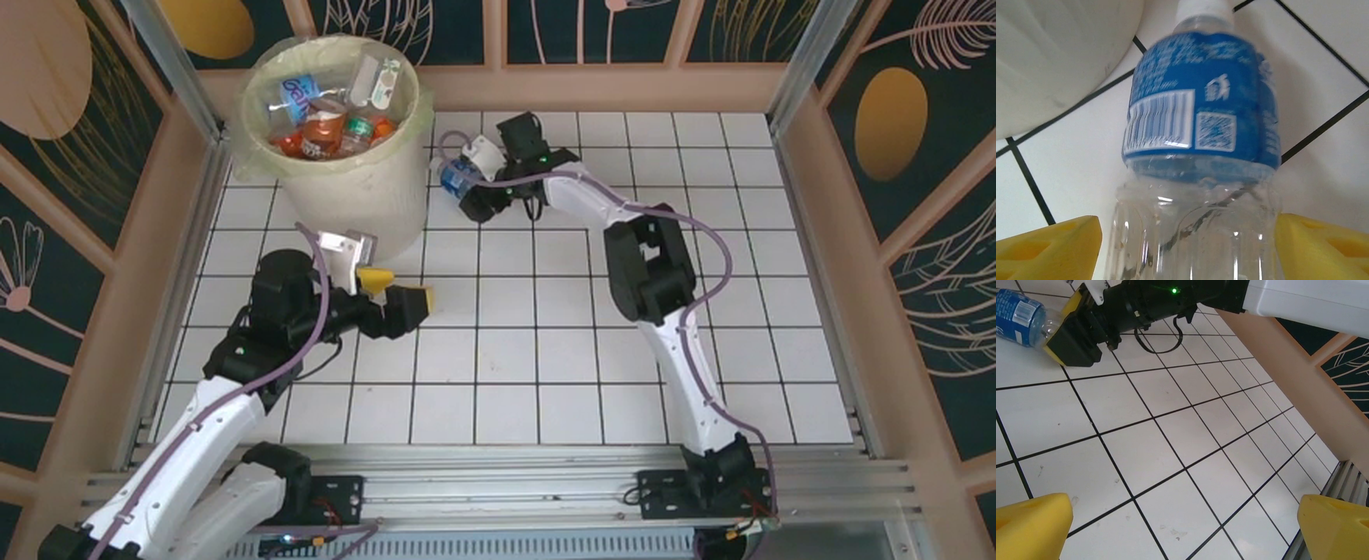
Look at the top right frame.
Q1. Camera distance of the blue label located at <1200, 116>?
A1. Its depth is about 7.1 cm.

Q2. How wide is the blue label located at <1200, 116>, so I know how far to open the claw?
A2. The blue label located at <1200, 116>: about 5.5 cm.

